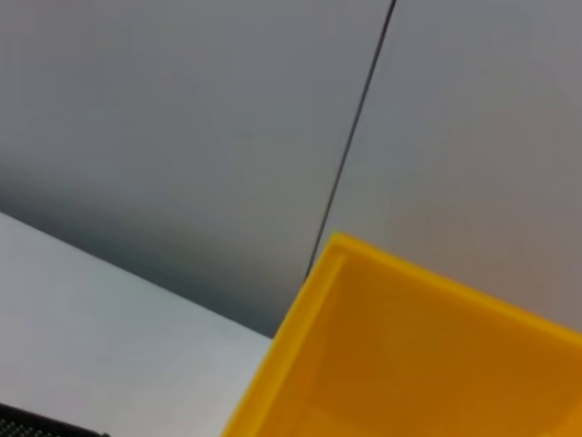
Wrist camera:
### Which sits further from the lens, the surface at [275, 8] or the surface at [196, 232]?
surface at [196, 232]

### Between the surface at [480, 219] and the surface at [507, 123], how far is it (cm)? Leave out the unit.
5.6

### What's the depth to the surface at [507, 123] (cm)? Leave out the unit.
29.8

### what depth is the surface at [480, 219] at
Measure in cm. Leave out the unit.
33.5

